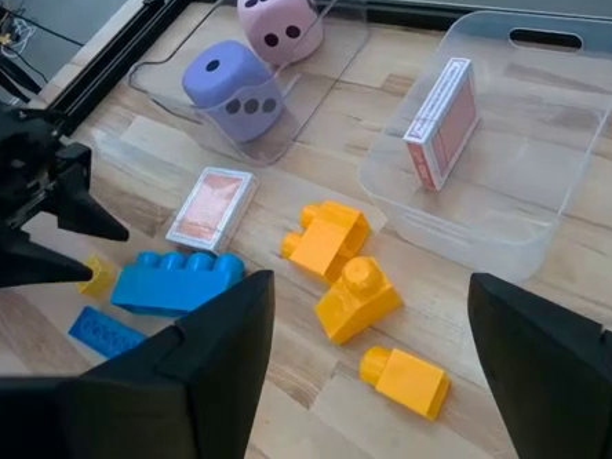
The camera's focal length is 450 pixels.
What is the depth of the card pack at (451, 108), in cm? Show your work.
Actual span ≈ 9.7 cm
Edge pixels: (416, 172), (472, 71)
Apparent span = √((472 − 416)² + (172 − 71)²) = 115 px
Depth = focal length × actual span / apparent span = 450 × 9.7 / 115 = 38.0 cm
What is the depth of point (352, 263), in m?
0.326
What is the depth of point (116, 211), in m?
0.538
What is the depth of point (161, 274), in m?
0.420
